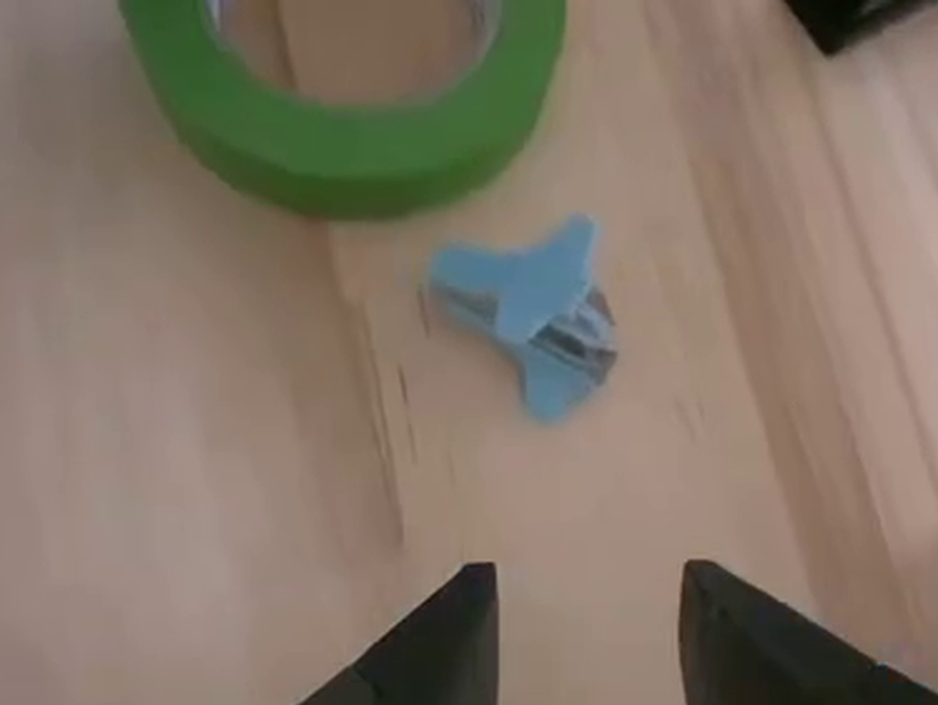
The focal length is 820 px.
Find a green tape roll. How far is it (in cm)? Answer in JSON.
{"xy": [339, 161], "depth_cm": 21.5}
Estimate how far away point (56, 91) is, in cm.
23.0
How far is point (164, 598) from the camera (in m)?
0.210
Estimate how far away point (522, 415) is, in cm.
23.3
